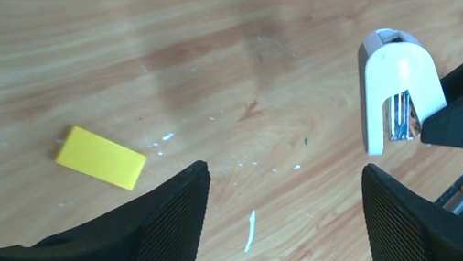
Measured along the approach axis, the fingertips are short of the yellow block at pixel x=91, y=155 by 58mm.
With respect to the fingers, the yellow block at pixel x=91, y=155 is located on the left.
